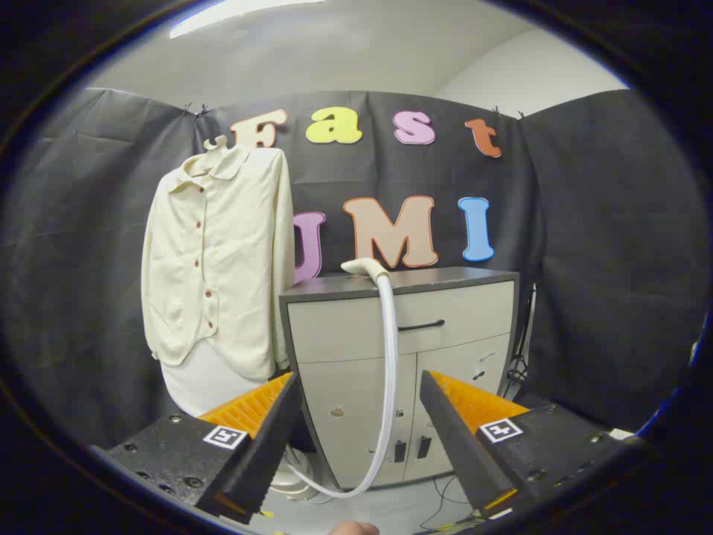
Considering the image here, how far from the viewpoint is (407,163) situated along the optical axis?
88.3 cm

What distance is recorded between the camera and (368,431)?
0.474 meters

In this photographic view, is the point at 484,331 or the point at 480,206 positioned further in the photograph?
the point at 480,206

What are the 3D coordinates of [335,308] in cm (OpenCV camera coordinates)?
(-4.0, 8.9, 45.0)

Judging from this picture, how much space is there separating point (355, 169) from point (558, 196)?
3.179 feet

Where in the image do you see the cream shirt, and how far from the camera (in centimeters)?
(216, 260), 46.9 centimeters

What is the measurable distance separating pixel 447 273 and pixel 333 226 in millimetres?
452

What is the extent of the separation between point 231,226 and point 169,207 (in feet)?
0.705

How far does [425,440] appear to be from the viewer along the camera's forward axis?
48.3cm

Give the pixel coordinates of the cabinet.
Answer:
(402, 371)

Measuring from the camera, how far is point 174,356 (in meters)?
0.433

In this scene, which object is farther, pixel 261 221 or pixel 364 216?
pixel 364 216

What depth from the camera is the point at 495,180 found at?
3.034 ft

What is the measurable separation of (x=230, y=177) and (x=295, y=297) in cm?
35.6

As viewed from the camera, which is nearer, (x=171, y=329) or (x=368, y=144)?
(x=171, y=329)

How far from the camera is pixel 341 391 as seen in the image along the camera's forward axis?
459mm

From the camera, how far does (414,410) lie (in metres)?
0.482

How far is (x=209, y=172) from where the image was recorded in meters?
0.465

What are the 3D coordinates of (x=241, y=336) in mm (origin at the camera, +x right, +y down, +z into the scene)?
(-240, 161, 448)
